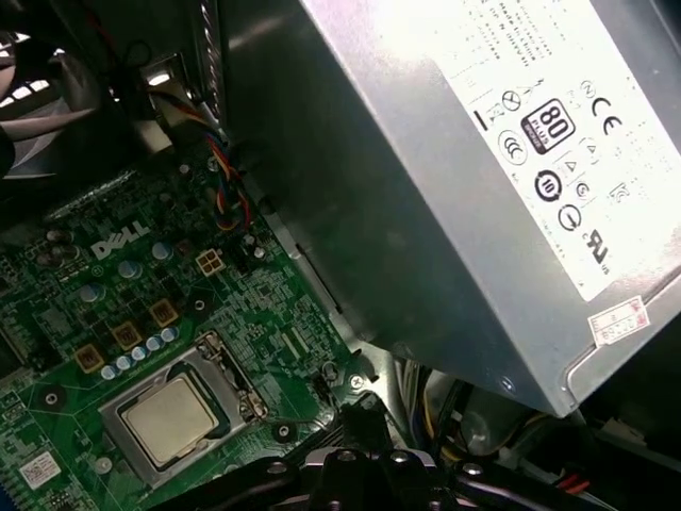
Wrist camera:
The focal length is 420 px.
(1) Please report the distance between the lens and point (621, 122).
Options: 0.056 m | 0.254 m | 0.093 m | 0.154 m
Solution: 0.093 m
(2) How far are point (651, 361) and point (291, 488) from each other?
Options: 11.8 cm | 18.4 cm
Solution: 18.4 cm
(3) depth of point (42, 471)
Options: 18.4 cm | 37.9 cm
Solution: 18.4 cm
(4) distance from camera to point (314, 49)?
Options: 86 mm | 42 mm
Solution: 86 mm
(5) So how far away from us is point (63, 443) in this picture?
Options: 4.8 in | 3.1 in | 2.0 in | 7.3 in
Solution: 7.3 in
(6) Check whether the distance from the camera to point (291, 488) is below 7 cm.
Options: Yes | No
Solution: No
